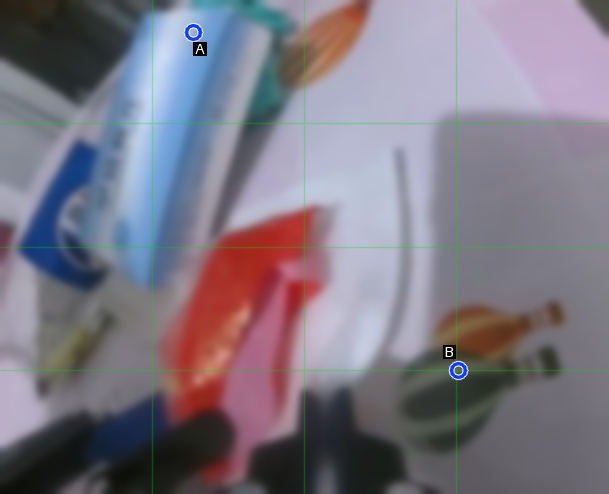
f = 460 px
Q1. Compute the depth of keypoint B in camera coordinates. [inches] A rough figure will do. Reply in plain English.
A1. Somewhere near 5 inches.

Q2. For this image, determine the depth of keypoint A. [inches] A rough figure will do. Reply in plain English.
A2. Somewhere near 7 inches.

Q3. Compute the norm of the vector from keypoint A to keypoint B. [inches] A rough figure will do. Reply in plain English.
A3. Roughly 7 inches in a straight line.

